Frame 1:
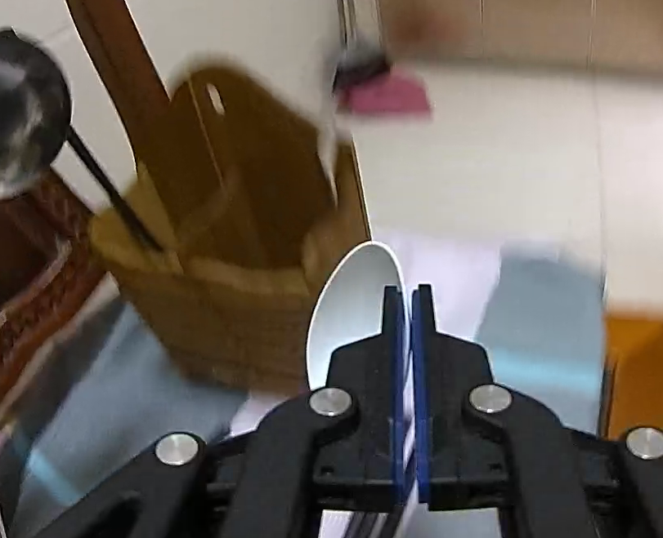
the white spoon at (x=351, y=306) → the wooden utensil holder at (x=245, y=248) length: 14.9 cm
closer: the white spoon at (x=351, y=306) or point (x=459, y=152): the white spoon at (x=351, y=306)
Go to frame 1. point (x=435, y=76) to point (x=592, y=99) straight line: 55.9 cm
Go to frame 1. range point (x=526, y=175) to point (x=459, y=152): 20.3 cm
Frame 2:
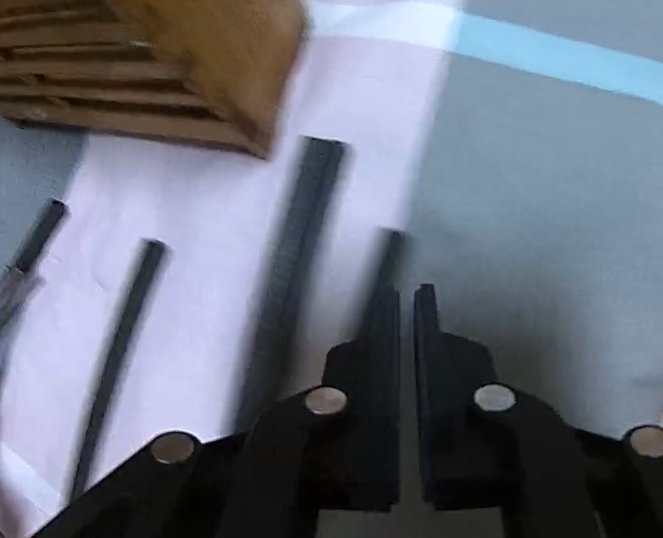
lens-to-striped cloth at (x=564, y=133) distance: 13.0 cm
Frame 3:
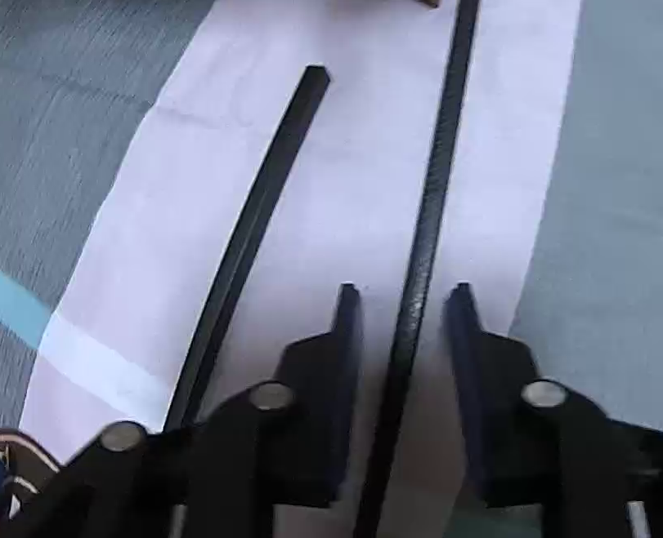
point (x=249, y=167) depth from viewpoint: 15.1 cm
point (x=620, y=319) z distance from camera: 12.0 cm
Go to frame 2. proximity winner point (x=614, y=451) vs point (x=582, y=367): point (x=614, y=451)
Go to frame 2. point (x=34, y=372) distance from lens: 16.9 cm
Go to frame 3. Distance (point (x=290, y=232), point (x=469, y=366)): 6.8 cm
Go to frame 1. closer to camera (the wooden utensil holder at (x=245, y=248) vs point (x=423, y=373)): point (x=423, y=373)
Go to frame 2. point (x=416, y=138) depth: 14.4 cm
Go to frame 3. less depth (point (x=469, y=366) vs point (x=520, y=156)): point (x=469, y=366)
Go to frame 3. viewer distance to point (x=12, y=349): 15.1 cm
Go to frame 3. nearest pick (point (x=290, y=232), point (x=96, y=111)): point (x=290, y=232)
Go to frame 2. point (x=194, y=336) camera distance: 15.5 cm
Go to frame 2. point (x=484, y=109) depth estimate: 13.8 cm
